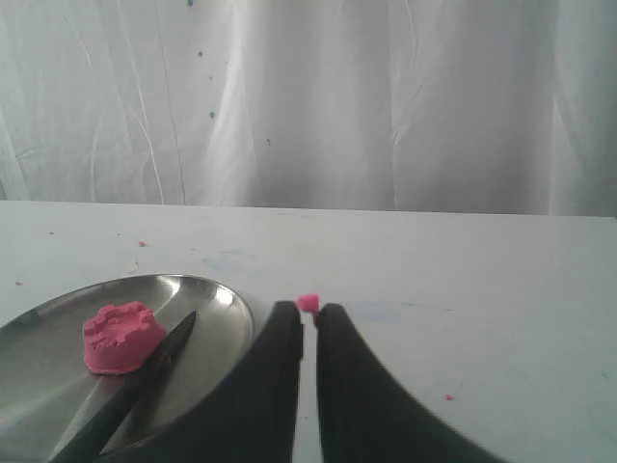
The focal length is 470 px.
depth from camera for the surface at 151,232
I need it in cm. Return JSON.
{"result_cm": 76.9}

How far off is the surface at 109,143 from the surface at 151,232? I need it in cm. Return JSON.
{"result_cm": 26.1}

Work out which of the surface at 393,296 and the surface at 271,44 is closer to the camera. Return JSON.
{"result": "surface at 393,296"}

